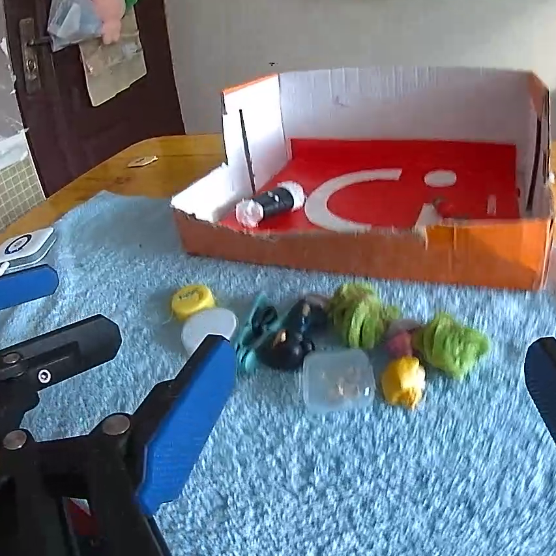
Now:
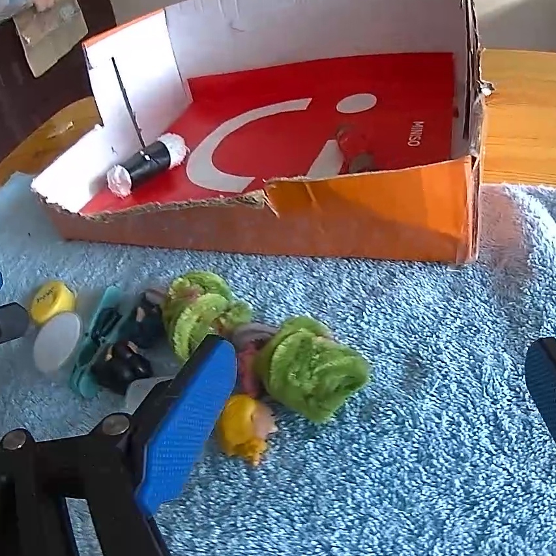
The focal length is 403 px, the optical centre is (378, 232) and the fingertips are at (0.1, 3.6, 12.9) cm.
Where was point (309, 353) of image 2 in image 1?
[458, 331]
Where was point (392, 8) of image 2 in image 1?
[471, 104]
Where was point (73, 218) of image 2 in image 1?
[231, 234]
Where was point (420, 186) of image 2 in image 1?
[520, 234]
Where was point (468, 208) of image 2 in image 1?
[545, 254]
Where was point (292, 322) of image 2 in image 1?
[441, 315]
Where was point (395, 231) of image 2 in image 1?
[492, 267]
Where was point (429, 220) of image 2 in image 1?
[521, 259]
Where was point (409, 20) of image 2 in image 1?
[483, 116]
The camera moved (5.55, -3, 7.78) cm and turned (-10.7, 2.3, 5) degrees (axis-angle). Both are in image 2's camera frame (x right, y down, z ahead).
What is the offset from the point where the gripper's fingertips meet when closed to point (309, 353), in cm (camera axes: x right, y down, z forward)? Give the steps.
Match in image 1: (458, 331)
Lens distortion: small
With the camera's turn undone = (458, 331) rotated by (10.7, -2.3, -5) degrees = (444, 247)
Shift in x = 444 - 309 = 135 px
Pixels from centre = 444 - 378 = 66 px
Depth = (focal length * move right - pixels from centre * move ahead) / shift = (403 * 5.55 - 66 * 7.78) / 135 = (2236.65 - 513.48) / 135 = 1723.17 / 135 = 12.8 cm
Right of the camera ≈ -2.3 cm
Down from the camera ≈ 4.0 cm
Offset = (right, down, depth) - fingertips = (-2.3, 4.0, 12.8) - (0.1, 3.6, 12.9) = (-2.4, 0.4, -0.1) cm
Would closing now pinch that exact spot? maybe
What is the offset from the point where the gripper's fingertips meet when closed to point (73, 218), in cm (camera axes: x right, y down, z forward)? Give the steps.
Match in image 1: (231, 234)
Lens distortion: too large to triangulate
Estimated depth ≈ 17.9 cm
Right of the camera ≈ -17.1 cm
Down from the camera ≈ -0.8 cm
Offset = (right, down, depth) - fingertips = (-17.1, -0.8, 17.9) - (0.1, 3.6, 12.9) = (-17.2, -4.4, 5.0) cm
Would closing now pinch that exact spot? no
